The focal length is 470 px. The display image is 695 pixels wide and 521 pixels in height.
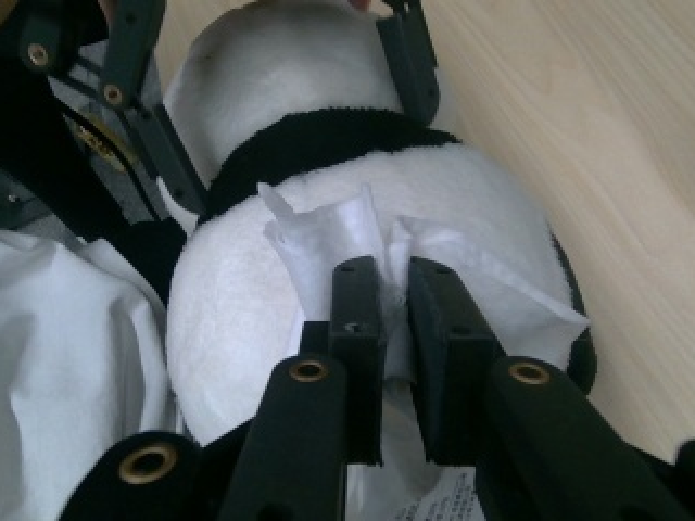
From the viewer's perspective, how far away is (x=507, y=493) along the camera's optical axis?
0.060 m

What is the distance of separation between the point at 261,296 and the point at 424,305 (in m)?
0.050

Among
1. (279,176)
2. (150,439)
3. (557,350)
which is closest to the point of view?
(150,439)

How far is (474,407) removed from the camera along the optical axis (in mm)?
74

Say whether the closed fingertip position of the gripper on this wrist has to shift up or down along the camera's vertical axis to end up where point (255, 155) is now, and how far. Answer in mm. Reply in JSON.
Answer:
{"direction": "up", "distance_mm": 43}

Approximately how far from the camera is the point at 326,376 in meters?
0.067

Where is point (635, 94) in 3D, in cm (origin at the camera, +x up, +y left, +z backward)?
(9.3, -16.1, -26.5)

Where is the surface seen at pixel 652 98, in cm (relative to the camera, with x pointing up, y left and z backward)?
(9.0, -16.9, -26.1)

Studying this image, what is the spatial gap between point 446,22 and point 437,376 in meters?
0.308

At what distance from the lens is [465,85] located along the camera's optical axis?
29.5 centimetres

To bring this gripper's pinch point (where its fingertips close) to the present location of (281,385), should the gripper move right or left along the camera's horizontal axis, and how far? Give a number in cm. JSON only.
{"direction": "left", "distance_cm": 1.7}

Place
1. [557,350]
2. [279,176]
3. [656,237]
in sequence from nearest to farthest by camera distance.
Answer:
[557,350] → [279,176] → [656,237]

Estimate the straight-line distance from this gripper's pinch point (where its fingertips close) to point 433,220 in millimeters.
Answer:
24

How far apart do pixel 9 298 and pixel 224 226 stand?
285 mm

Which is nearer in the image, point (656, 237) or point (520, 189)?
point (520, 189)

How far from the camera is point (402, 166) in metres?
0.148

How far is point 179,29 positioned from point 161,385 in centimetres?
28.2

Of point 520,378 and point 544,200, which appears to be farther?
point 544,200

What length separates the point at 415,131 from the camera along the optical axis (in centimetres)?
16.4

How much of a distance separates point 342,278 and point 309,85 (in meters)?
0.105

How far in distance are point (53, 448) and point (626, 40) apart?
1.381ft

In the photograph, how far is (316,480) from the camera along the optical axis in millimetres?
50

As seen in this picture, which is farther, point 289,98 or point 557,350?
point 289,98

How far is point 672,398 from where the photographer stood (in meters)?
0.202

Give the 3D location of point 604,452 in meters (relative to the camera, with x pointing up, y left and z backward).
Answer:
(-0.021, -0.029, -0.053)

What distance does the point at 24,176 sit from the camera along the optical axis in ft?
1.523

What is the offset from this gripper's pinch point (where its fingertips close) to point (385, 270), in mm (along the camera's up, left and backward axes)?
(4, -1, 6)
